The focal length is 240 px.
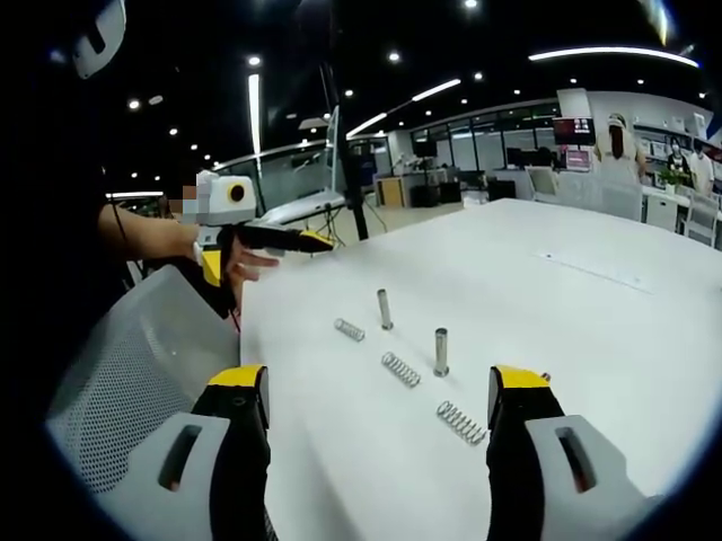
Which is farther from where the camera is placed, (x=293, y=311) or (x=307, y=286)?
(x=307, y=286)

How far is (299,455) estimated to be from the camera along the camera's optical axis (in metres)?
0.158

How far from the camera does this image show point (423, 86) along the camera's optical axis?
3.921 meters

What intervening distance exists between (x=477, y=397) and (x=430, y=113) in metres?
6.443

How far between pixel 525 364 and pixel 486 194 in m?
5.212

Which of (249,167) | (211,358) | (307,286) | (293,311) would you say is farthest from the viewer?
(249,167)

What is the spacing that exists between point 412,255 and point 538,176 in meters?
2.298

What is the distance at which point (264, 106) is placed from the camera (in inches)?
134.22

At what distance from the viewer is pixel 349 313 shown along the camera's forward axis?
1.245 ft

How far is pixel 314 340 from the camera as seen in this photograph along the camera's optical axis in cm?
32.5

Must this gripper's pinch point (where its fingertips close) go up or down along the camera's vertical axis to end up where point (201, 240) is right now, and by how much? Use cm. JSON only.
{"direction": "up", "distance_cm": 9.4}

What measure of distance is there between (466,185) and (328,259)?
533.2 cm

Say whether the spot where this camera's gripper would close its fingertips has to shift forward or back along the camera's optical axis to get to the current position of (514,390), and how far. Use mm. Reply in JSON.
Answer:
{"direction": "back", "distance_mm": 23}

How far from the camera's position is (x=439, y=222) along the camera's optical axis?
841 mm

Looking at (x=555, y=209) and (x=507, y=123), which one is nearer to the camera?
(x=555, y=209)

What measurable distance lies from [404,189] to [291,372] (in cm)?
539.3

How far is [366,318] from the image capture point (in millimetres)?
360

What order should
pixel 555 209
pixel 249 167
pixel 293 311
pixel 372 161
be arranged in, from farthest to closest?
pixel 372 161 > pixel 249 167 > pixel 555 209 > pixel 293 311

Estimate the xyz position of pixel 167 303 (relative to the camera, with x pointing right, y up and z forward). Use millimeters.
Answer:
(-282, -52, 239)

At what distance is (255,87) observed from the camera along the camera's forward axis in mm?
2675

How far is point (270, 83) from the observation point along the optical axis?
2792 millimetres

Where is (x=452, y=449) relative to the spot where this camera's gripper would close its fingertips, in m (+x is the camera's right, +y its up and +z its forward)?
(0.063, -0.088, 0.019)

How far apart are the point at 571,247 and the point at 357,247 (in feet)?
2.003

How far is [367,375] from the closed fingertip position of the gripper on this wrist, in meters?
0.138

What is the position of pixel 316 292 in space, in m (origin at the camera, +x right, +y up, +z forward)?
(-0.112, -0.053, 0.480)

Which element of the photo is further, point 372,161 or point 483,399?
point 372,161

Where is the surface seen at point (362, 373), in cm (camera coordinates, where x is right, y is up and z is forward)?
(-0.9, -12.2, 25.2)
